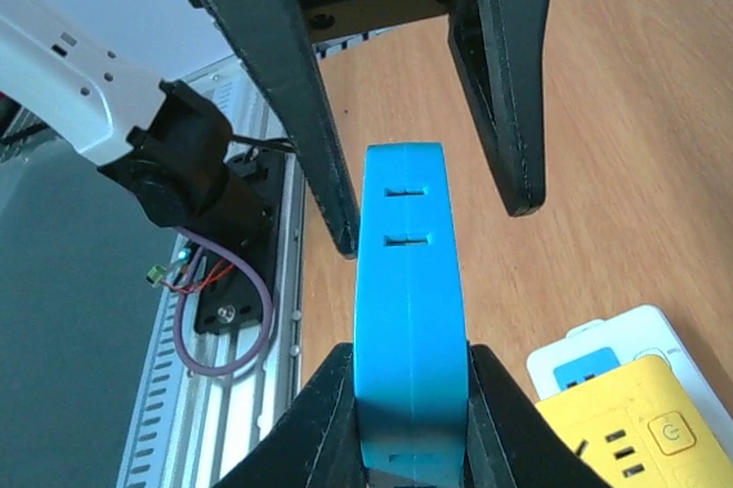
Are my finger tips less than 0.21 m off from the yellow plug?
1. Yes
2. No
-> 1
